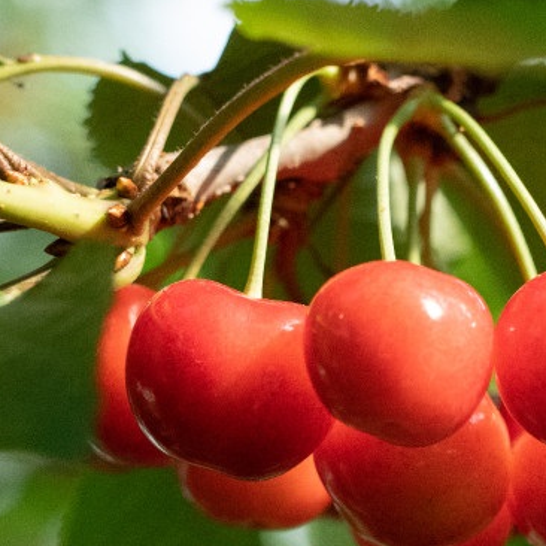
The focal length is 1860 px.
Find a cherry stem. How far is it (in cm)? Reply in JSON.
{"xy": [270, 190], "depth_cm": 21.5}
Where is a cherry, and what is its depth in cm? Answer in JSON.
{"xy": [224, 379], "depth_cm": 19.4}
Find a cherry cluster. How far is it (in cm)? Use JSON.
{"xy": [413, 409], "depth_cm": 19.1}
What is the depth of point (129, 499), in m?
0.29
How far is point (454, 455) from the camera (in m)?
0.20
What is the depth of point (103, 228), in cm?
20.6
